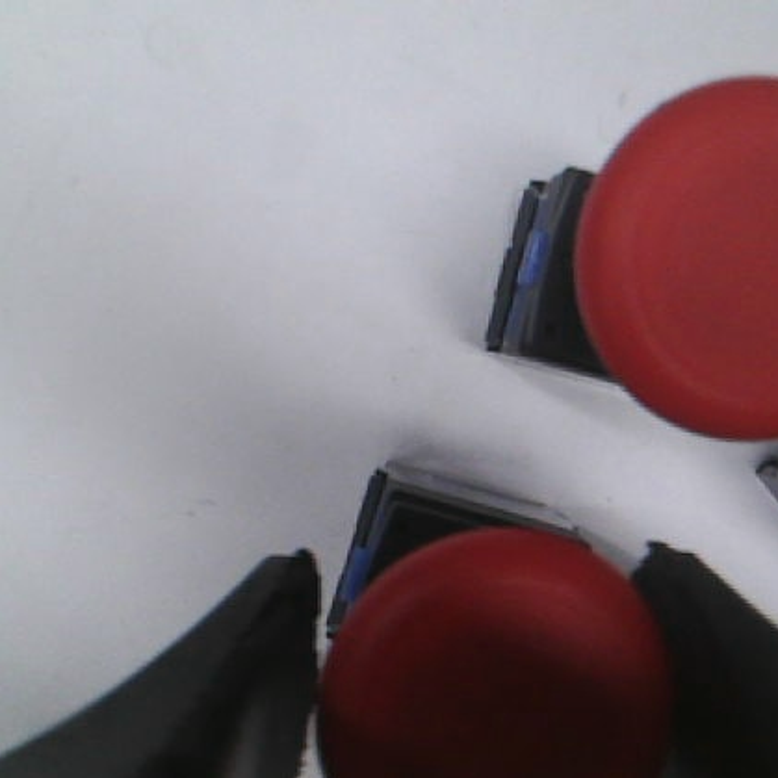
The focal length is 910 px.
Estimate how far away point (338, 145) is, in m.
0.164
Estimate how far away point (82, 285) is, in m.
0.160
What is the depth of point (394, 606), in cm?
9.6
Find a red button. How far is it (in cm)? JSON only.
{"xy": [752, 242], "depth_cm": 9.6}
